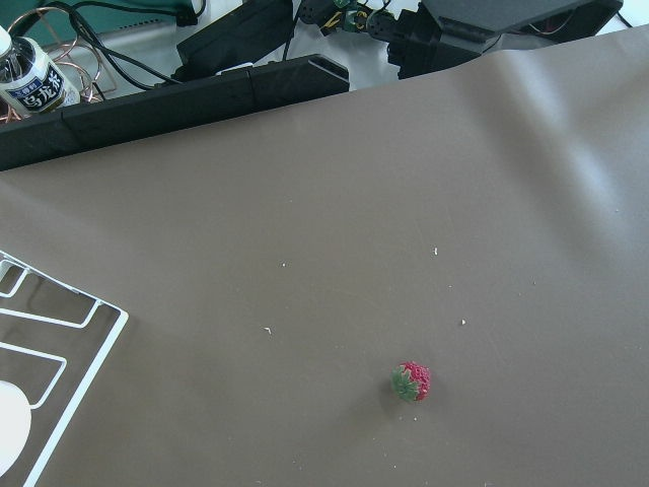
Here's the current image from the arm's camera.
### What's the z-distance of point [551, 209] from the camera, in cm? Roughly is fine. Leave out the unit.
47

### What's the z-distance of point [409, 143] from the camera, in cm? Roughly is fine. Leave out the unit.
50

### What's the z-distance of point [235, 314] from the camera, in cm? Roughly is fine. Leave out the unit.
43

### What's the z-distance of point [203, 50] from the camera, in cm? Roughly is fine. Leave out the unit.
59

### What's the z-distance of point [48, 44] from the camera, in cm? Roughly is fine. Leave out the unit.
60

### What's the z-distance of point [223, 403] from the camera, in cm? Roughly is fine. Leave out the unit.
40

